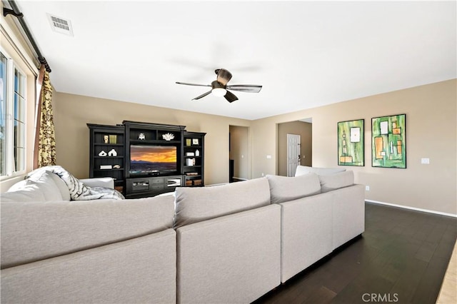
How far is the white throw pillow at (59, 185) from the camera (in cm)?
195.2
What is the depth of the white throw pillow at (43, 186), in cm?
157.0
